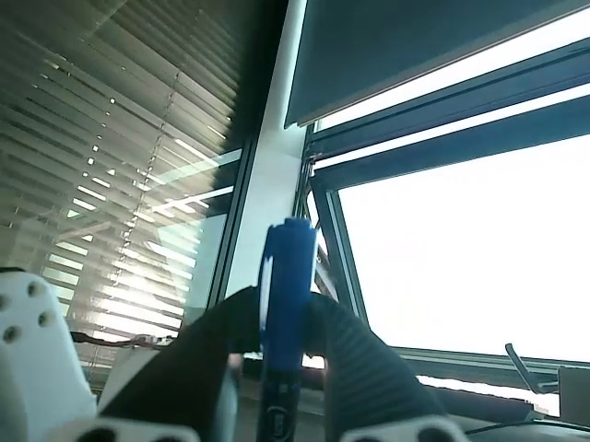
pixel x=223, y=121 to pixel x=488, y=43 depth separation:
246 mm.
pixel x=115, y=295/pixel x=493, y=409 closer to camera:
Pixel x=493, y=409.
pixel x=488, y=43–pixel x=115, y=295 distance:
665 mm.
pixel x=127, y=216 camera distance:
685 mm.
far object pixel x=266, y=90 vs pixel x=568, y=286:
Pixel x=266, y=90.
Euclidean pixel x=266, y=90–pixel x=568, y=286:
700 mm.
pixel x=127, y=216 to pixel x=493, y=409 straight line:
583 mm.
